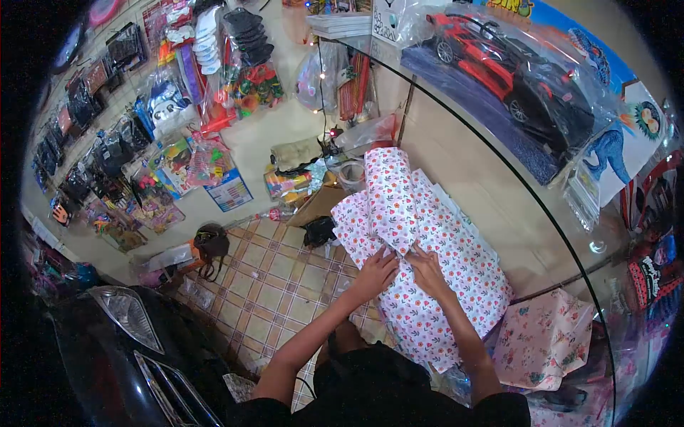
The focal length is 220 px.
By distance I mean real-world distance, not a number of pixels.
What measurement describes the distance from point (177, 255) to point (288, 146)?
119.0 centimetres

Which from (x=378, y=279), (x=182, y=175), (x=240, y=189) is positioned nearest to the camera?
(x=378, y=279)

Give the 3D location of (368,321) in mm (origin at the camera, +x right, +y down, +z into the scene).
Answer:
(78, 737, 1332)

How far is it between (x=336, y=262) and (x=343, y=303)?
1114 millimetres

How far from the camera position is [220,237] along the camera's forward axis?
4.725ft

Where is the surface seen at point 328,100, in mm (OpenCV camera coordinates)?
(-106, -414, 740)

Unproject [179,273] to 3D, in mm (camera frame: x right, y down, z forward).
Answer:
(-1372, 481, 1237)

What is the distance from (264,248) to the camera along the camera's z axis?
1520 millimetres

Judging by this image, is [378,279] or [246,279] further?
[246,279]

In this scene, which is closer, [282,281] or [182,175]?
[182,175]

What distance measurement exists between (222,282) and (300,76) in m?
1.472

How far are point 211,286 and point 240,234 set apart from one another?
482 millimetres

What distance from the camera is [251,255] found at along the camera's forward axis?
1492 mm

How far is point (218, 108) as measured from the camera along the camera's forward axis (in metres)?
0.711

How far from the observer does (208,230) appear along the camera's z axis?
138.8cm

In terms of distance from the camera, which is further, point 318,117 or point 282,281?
point 282,281

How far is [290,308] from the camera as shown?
4.381 feet

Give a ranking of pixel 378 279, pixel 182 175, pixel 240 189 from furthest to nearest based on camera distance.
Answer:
pixel 240 189
pixel 182 175
pixel 378 279

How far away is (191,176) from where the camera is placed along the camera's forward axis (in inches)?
36.72

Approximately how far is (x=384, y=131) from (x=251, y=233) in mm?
1317

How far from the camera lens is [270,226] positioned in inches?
63.49

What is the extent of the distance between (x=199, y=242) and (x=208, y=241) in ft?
0.269

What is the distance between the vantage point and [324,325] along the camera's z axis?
0.403 m
